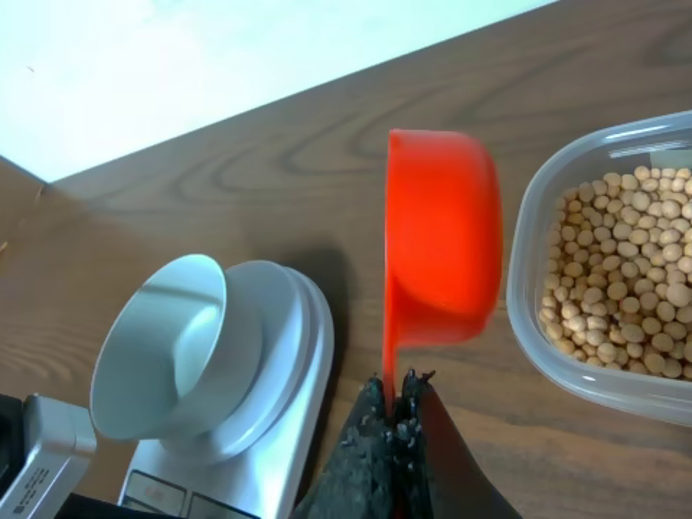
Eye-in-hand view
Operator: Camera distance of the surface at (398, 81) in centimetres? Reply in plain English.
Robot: The surface at (398, 81) is at a depth of 43.1cm.
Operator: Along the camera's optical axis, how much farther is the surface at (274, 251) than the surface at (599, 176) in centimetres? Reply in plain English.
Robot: The depth of the surface at (274, 251) exceeds that of the surface at (599, 176) by 21.6cm.
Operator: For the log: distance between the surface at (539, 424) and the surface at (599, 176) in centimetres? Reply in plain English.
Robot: The 3D distance between the surface at (539, 424) and the surface at (599, 176) comes to 12.0cm.
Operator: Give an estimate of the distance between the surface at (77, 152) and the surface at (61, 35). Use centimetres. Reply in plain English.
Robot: The surface at (77, 152) and the surface at (61, 35) are 28.0cm apart.
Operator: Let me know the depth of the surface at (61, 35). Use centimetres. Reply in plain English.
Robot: Relative to the camera, the surface at (61, 35) sits at a depth of 56.9cm.
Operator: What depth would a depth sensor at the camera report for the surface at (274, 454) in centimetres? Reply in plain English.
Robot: In camera coordinates, the surface at (274, 454) has a depth of 27.8cm.
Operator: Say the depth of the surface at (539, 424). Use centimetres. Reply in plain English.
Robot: In this image, the depth of the surface at (539, 424) is roughly 22.0cm.
